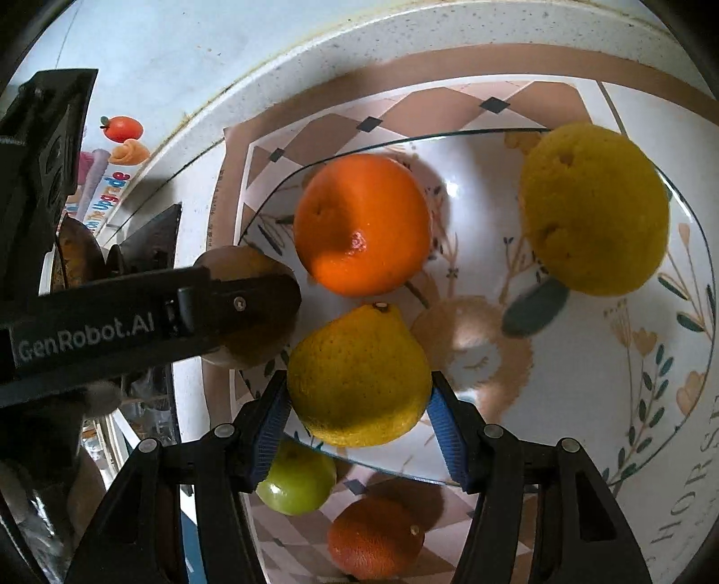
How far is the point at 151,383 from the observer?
11.87 inches

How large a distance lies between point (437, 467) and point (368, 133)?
192 mm

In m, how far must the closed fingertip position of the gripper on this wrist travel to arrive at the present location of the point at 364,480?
0.076

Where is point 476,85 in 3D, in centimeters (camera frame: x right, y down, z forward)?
(7.3, -13.6, 11.9)

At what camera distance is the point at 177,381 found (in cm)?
26.7

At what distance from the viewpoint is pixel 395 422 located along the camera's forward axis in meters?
0.085

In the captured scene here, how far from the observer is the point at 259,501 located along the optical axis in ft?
0.654

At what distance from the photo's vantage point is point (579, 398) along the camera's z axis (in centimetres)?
9.0

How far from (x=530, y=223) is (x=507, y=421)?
87 mm

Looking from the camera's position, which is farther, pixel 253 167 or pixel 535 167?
pixel 253 167

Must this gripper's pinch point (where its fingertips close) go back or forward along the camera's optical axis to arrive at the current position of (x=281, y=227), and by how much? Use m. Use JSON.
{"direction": "forward", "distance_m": 0.033}

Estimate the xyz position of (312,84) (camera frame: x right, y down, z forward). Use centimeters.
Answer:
(-3.8, -18.3, 17.4)

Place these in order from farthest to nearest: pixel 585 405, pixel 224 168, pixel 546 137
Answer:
1. pixel 224 168
2. pixel 585 405
3. pixel 546 137

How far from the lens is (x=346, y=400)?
8.3 cm

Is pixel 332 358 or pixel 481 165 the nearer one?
pixel 332 358

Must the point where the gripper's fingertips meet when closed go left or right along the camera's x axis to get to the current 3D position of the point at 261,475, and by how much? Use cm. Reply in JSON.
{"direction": "left", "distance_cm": 2.9}

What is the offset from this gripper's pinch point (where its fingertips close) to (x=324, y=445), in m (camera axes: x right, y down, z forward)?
(-0.018, 0.037, 0.003)

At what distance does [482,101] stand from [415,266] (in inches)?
4.65

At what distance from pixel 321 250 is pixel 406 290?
0.050 metres

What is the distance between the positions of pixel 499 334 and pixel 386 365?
0.204 feet

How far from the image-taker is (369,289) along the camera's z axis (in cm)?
10.7

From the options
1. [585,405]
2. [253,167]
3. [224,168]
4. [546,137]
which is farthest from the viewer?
[224,168]

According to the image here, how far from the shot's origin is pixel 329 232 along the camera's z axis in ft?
0.327

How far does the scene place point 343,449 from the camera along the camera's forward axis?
12.7cm

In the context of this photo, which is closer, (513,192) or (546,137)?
(546,137)

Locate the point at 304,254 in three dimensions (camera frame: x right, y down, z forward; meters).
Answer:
(-0.022, -0.021, 0.112)

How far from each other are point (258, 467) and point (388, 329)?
59 mm
